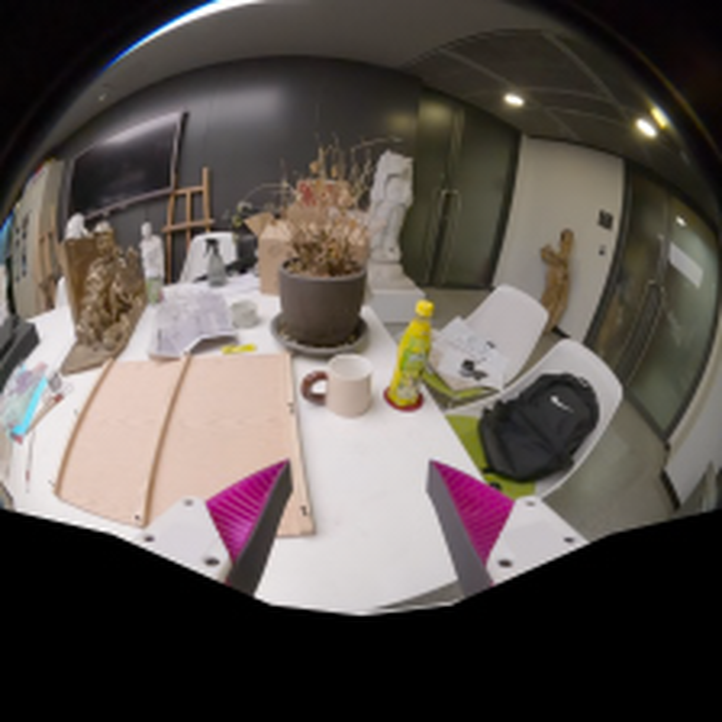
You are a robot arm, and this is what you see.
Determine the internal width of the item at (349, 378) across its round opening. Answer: 3.1 in.
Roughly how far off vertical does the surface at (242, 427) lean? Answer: 89 deg.
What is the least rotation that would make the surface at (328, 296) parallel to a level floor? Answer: 89 deg.
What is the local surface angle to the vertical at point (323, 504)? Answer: 90 deg.
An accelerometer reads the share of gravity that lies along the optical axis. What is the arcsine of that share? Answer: 35 deg.
